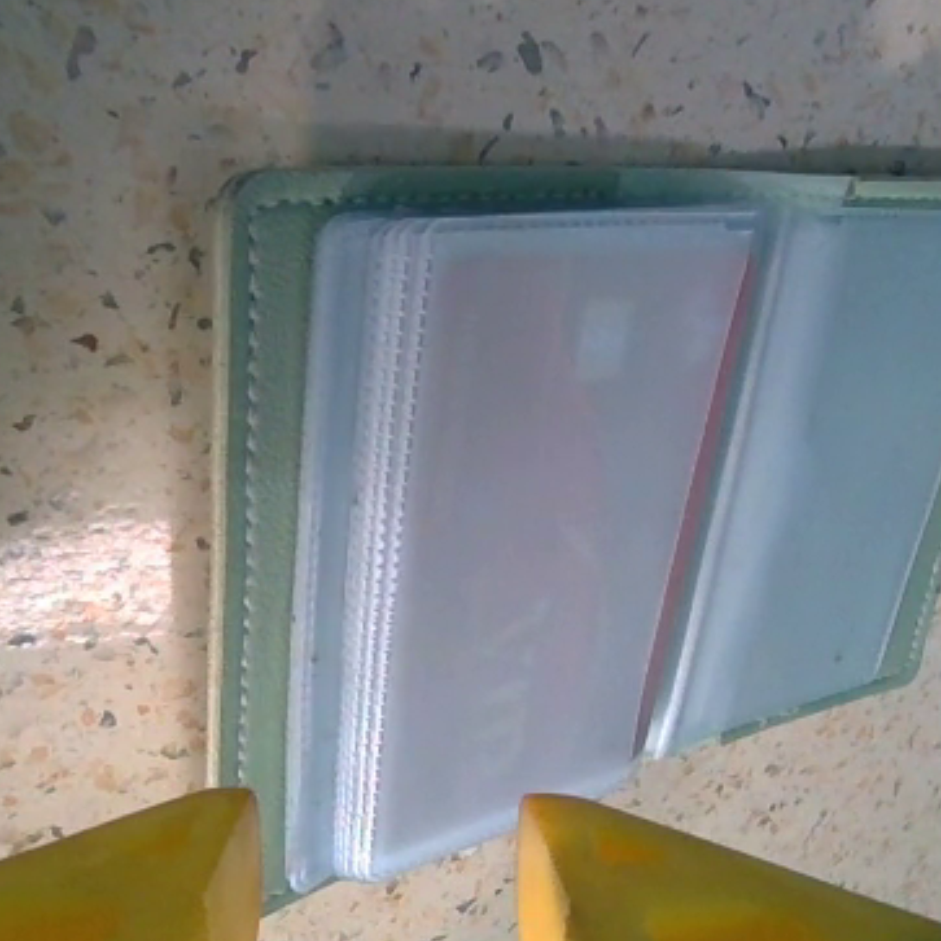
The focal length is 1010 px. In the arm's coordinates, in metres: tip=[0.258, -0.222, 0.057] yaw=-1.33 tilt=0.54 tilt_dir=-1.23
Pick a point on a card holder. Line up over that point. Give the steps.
Card holder: at (581, 504)
Spot straight below the gripper: (227, 646)
Error right in the picture ~ 0.052 m
Error up in the picture ~ 0.009 m
Picture right, in the arm's axes = (cos(yaw), sin(yaw)) = (cos(-1.33), sin(-1.33)) = (0.238, -0.971)
Picture up, in the arm's axes = (-sin(yaw), cos(yaw)) = (0.971, 0.238)
Move = error right * picture right + error up * picture up = 0.052 * (0.238, -0.971) + 0.009 * (0.971, 0.238) = (0.021, -0.048) m
New position = tip + move = (0.258, -0.222) + (0.021, -0.048) = (0.279, -0.270) m
Length of the move = sqrt(0.021**2 + (-0.048)**2) = 0.052 m
Lined up already (within 0.02 m)? 0.052 >= 0.02, so no
